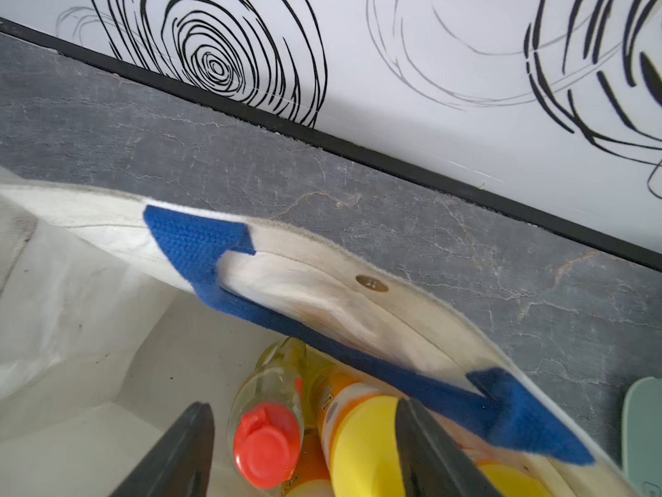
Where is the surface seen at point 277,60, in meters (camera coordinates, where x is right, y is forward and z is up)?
(-0.065, 0.355, 0.210)

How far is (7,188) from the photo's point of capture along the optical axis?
103mm

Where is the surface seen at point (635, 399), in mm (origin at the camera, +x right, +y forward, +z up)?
(311, 345, -144)

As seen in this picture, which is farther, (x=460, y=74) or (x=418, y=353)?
(x=460, y=74)

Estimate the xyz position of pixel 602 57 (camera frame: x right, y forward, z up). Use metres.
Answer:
(0.219, 0.265, 0.146)

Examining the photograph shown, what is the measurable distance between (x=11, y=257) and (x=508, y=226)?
1.516 ft

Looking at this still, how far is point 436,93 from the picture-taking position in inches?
13.22

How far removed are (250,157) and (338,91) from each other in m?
0.133

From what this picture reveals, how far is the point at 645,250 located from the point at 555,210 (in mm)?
124

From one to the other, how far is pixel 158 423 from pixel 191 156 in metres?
0.281

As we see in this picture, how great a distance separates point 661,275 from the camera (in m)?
0.417

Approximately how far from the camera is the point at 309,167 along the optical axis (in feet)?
1.269

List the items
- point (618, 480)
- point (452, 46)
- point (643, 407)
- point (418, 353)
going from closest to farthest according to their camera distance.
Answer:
point (618, 480)
point (418, 353)
point (452, 46)
point (643, 407)

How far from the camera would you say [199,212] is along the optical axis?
11.2 centimetres

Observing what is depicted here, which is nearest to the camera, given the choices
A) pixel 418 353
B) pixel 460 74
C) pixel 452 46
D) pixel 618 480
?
pixel 618 480

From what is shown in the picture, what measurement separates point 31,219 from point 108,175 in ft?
0.908

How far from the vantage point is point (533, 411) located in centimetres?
11.3

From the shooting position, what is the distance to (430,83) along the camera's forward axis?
32.8cm

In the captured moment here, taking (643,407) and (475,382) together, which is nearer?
(475,382)

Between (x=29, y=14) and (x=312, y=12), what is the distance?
0.433 m

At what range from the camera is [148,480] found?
62 mm

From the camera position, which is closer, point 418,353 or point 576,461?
point 576,461

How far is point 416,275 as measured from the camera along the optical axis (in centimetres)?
37.1
